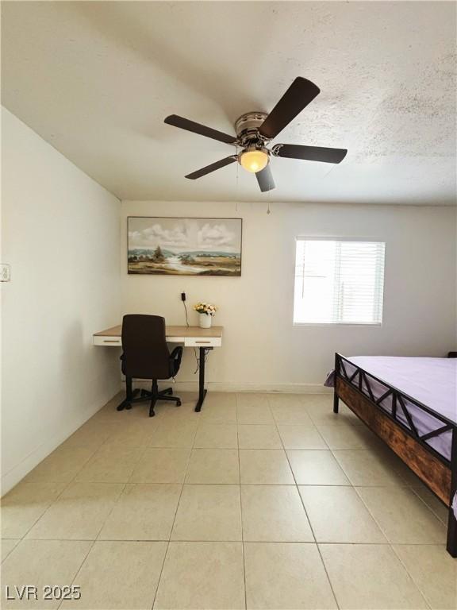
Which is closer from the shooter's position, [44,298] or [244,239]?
[44,298]

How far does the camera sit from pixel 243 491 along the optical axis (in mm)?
1754

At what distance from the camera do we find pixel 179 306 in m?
3.50

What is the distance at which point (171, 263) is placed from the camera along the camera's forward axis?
3443 millimetres

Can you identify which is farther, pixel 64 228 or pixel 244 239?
pixel 244 239

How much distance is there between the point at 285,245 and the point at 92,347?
2.71 meters

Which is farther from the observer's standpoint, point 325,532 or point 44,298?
point 44,298

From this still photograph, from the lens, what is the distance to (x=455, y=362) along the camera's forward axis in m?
2.73

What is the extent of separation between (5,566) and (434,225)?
16.5 ft

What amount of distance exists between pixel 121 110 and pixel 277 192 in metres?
1.92

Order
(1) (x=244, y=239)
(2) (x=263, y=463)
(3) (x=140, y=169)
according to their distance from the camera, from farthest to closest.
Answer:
(1) (x=244, y=239) > (3) (x=140, y=169) > (2) (x=263, y=463)

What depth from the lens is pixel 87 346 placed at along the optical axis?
272cm

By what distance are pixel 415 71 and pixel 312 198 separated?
1.96 m

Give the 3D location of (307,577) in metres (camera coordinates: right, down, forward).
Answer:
(0.38, 1.32, 1.22)

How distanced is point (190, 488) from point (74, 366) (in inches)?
62.8

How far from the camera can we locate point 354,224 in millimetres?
3443

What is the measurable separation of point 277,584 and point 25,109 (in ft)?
10.1

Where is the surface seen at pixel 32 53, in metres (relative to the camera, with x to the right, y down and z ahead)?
(-0.98, -1.26, 1.27)

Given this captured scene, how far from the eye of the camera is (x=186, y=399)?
327 cm

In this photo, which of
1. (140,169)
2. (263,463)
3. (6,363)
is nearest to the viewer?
(6,363)

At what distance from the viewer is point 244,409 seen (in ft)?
9.86

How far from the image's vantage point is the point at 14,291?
177 centimetres

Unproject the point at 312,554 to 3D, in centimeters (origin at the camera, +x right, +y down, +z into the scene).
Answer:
(45, 132, 134)
